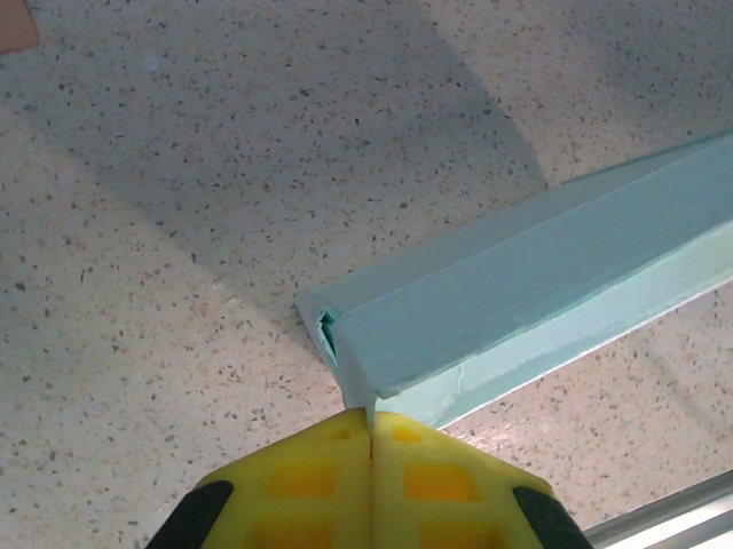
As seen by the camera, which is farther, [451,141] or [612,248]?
[451,141]

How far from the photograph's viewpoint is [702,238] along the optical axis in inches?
4.35

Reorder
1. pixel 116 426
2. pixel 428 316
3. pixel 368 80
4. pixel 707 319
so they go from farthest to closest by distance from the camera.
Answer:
1. pixel 707 319
2. pixel 368 80
3. pixel 116 426
4. pixel 428 316

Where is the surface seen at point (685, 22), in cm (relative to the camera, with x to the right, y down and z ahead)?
(19.3, -15.2, 26.7)

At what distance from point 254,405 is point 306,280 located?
0.206 ft

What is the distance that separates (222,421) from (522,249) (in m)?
0.157

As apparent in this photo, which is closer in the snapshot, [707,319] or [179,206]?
[179,206]

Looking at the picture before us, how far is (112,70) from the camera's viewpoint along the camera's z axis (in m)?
0.205

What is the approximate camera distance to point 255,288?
210mm

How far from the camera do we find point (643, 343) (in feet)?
0.808

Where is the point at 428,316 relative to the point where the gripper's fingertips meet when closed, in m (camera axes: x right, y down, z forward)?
(0.013, -0.025, 0.006)

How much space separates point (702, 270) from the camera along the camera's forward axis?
0.125 m

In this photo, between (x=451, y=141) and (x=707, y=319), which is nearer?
(x=451, y=141)

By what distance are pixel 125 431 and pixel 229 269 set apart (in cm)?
8.5

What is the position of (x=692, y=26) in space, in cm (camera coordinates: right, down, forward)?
(19.7, -15.0, 26.7)

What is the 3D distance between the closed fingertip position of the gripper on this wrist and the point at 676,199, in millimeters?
100

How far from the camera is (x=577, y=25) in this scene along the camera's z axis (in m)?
0.253

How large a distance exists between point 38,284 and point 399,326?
18.0cm

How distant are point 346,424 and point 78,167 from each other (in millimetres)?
189

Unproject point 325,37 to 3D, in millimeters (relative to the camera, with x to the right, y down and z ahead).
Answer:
(-21, -120, 225)

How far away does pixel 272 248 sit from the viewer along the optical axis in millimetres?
213

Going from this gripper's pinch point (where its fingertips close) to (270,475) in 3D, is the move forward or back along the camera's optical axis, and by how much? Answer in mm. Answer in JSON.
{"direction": "back", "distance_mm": 26}

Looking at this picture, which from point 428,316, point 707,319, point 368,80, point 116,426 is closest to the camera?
point 428,316

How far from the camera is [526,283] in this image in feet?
0.343

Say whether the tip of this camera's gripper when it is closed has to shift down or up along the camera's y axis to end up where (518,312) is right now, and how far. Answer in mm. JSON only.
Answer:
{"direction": "up", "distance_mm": 26}

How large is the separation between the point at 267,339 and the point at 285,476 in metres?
0.144

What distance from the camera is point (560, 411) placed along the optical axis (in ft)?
0.769
